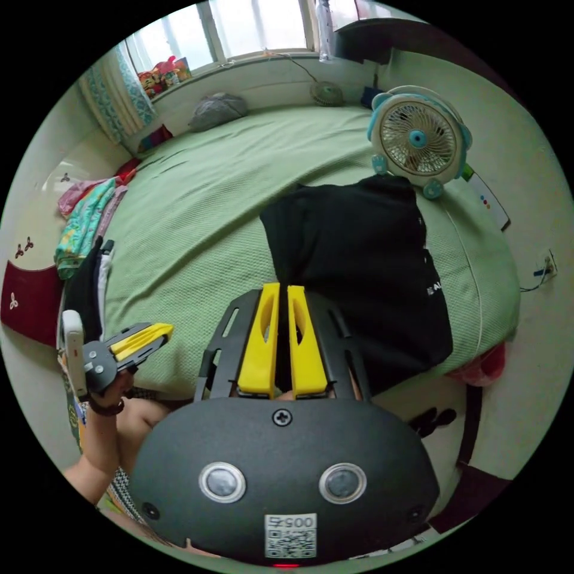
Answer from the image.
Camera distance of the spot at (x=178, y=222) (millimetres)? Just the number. 371
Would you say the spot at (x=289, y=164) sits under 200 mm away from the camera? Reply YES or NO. NO
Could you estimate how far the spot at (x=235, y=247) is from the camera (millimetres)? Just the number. 314
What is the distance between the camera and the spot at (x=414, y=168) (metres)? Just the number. 0.280
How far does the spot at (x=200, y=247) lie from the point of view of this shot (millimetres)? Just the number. 322
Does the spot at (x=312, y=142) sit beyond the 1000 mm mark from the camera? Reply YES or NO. NO
